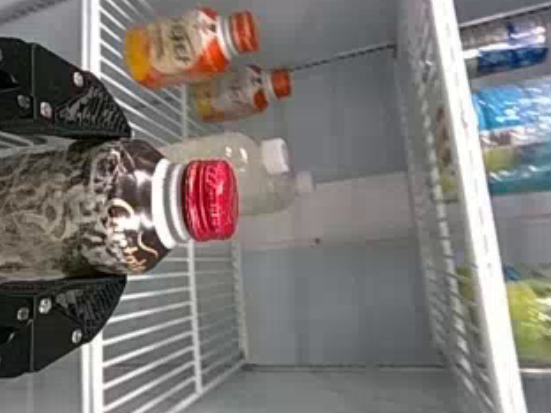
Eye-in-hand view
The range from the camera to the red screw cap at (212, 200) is 17.5 cm.
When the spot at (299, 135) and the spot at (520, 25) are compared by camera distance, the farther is the spot at (299, 135).
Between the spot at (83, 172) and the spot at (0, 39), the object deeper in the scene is the spot at (83, 172).
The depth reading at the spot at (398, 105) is 58.9 cm.
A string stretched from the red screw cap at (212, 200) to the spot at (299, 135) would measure 47.4 cm.
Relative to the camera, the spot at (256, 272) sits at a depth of 62.1 cm.
